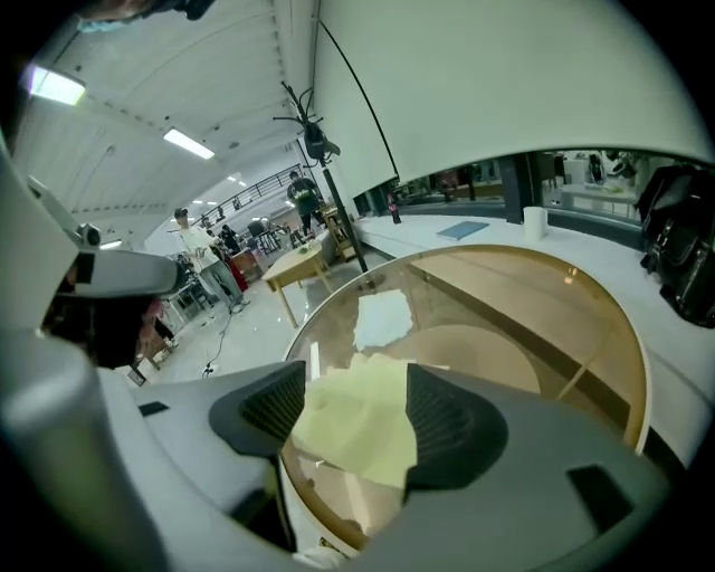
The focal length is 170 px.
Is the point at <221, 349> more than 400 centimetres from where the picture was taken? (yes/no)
no

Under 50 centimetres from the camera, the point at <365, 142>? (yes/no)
no

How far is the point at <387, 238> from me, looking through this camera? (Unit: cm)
Approximately 147.6 centimetres.

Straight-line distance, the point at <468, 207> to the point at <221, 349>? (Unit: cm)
Around 250.0 centimetres, point to point.

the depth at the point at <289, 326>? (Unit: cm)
140.0 centimetres, roughly.

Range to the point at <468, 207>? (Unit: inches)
Around 33.0 inches.

